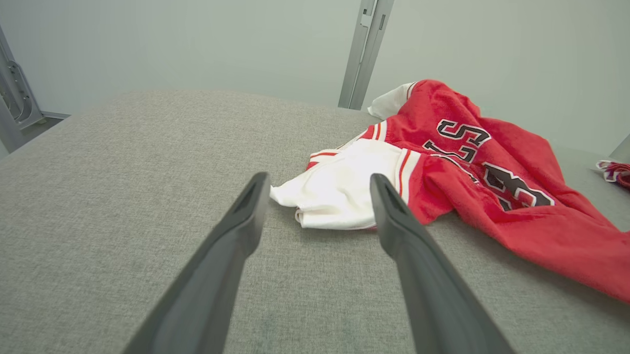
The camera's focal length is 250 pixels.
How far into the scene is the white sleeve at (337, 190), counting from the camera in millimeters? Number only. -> 210
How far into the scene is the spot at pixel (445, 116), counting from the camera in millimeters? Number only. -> 306
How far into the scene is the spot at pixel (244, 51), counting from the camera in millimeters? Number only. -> 661
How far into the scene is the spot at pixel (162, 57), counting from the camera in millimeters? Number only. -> 666
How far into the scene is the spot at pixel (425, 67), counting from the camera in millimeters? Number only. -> 683
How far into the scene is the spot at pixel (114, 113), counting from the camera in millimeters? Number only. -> 312
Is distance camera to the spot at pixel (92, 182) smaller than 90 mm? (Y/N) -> N
